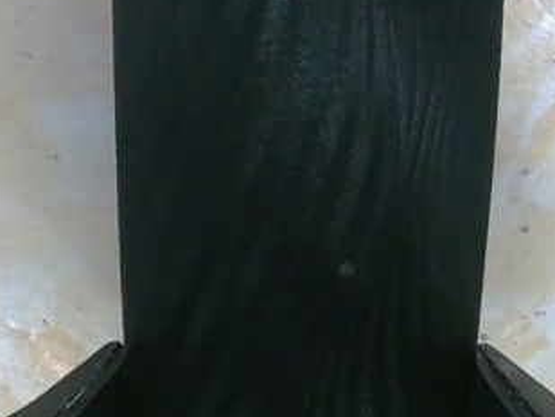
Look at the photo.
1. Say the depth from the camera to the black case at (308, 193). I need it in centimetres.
about 11.6 centimetres
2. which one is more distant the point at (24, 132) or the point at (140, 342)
the point at (24, 132)
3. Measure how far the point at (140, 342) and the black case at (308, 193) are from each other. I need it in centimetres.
about 3.8 centimetres
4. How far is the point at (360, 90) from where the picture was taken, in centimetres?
about 11.3 centimetres
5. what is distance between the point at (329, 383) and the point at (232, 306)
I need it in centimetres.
about 2.0 centimetres
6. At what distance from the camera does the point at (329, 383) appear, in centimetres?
about 12.3 centimetres
